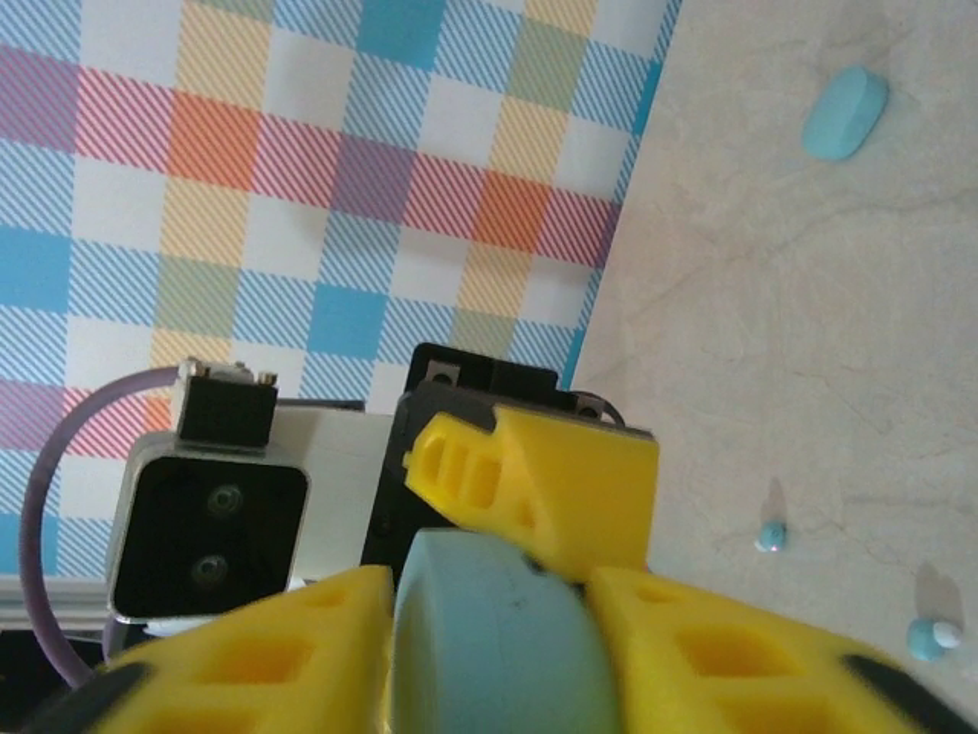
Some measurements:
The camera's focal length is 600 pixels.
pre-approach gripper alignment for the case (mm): right 242, then up 50
